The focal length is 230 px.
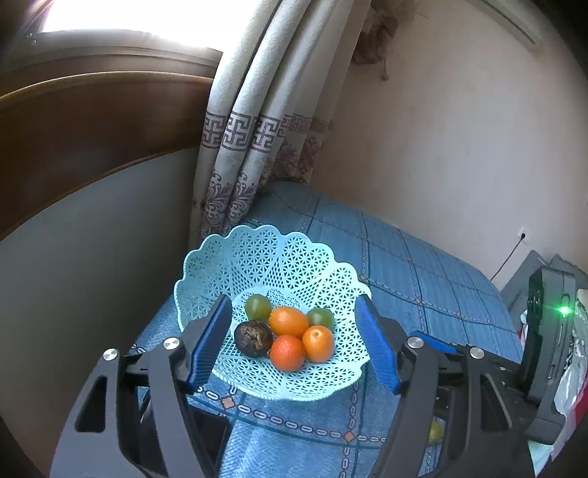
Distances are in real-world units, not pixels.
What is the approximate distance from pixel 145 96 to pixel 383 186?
3.855ft

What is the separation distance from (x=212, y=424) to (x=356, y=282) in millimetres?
229

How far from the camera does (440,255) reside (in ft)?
1.86

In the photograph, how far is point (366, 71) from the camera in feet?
2.83

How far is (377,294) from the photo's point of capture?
0.35 m

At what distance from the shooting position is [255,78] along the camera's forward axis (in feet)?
0.72

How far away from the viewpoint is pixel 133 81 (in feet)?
0.48

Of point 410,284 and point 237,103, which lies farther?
point 410,284

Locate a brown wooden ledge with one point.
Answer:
[92,110]

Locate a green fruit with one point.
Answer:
[435,430]

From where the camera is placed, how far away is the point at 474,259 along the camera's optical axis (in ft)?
3.79

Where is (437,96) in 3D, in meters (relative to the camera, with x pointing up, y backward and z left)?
(0.750, -0.815, -0.753)

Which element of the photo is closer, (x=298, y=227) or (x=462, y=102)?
(x=298, y=227)

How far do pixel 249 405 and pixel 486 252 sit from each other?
164.2cm

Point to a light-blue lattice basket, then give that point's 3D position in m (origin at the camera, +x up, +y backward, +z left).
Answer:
(257, 257), at (-0.021, -0.294, 0.046)

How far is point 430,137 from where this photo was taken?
93.6 centimetres

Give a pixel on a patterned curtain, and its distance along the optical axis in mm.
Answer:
(239, 146), 268 mm

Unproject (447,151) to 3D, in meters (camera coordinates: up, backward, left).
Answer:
(0.484, -0.939, -0.836)

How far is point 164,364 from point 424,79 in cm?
135.1

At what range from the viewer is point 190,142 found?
0.983ft

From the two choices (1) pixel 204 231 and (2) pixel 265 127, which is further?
(1) pixel 204 231
